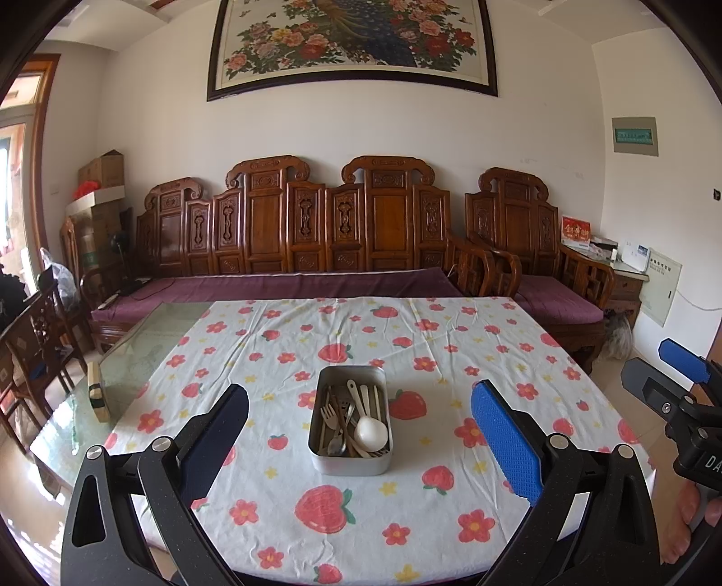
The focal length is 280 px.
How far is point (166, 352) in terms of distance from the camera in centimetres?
62.3

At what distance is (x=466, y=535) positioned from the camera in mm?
256

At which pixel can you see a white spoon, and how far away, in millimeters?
(370, 434), 397 millimeters

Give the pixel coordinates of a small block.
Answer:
(96,392)

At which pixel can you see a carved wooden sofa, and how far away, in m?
(315, 235), 1.491 m

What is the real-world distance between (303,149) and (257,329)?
1.17 metres

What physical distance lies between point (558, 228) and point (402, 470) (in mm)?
1829

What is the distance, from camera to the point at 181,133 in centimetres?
128.0

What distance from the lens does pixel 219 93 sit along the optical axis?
117.7cm

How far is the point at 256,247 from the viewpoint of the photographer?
1.50 m

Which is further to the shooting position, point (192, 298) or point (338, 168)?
point (338, 168)

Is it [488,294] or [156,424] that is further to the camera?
[488,294]

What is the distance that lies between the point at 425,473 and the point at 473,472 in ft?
0.25

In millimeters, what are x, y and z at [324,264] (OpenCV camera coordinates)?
(-200, -235, 1528)

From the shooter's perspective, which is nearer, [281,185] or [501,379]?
[501,379]

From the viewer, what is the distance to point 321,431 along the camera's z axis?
432 mm

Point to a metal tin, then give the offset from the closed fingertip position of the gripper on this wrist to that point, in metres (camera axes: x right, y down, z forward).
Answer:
(349, 463), offset (-0.015, 0.182, 0.210)

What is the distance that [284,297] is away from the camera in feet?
3.99

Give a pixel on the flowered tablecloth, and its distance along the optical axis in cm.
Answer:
[442, 343], 68.5 cm

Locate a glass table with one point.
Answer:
(135, 356)

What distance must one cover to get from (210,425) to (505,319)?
0.87m

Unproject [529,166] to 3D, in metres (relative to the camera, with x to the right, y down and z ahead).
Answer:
(1.092, -0.907, 1.379)

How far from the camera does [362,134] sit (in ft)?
4.45
